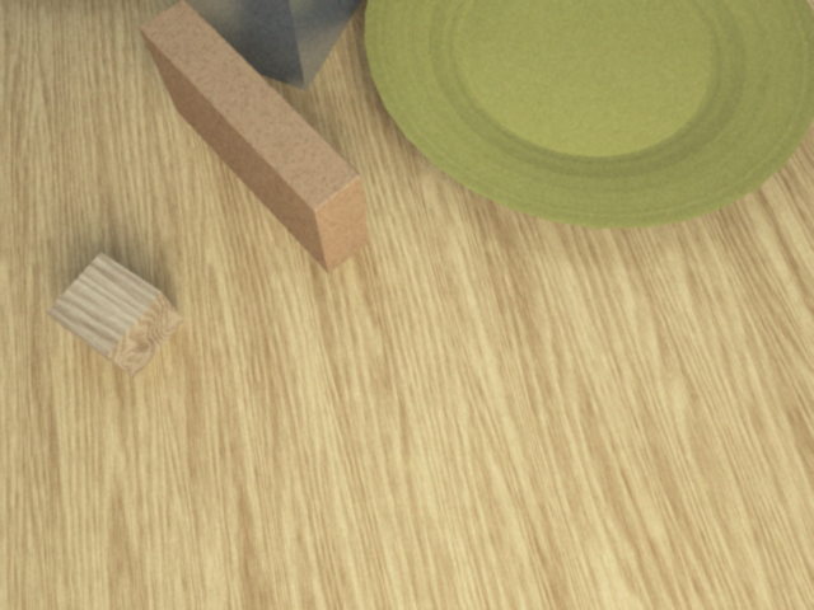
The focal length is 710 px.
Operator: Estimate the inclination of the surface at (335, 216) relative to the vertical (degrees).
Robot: 0
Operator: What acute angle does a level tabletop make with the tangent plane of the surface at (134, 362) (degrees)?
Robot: 90
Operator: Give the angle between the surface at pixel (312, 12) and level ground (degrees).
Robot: 90
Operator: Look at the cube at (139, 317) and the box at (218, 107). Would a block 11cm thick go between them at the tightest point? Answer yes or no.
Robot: No
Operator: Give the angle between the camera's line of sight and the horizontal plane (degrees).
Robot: 68
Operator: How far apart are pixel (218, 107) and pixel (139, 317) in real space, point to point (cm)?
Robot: 9
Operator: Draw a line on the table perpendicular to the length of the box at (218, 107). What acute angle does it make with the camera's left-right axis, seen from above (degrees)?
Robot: 43
